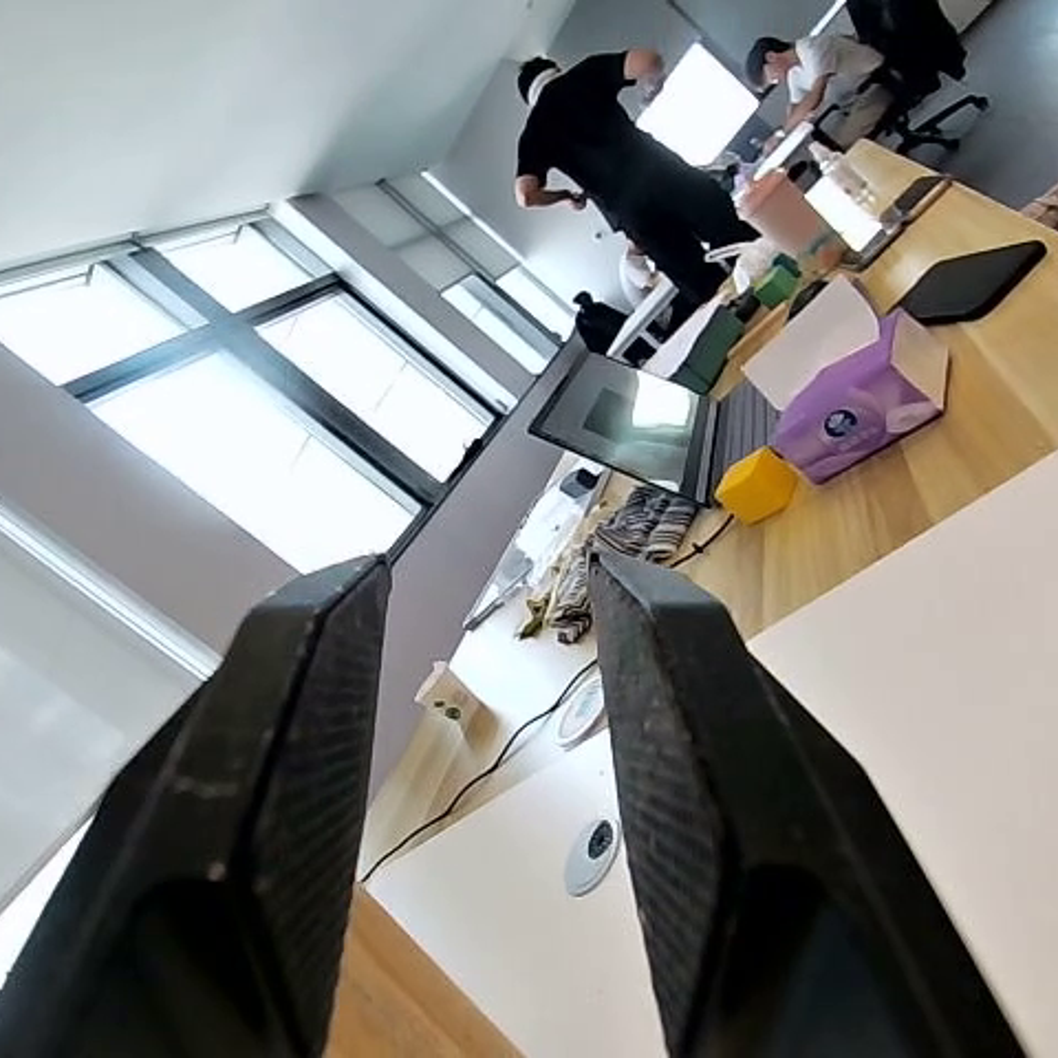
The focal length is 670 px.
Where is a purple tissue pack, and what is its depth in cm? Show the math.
Pixel: (876, 395)
Opposite edges: (831, 364), (895, 440)
Size in the image = √((895 − 831)² + (440 − 364)²) = 99 px
Physical size ≈ 8.0 cm
Depth = focal length × physical size ÷ size in the image = 670 × 8.0 ÷ 99 = 54.1 cm
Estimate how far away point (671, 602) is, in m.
0.08
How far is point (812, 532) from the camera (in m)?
0.56
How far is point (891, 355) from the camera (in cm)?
51.6
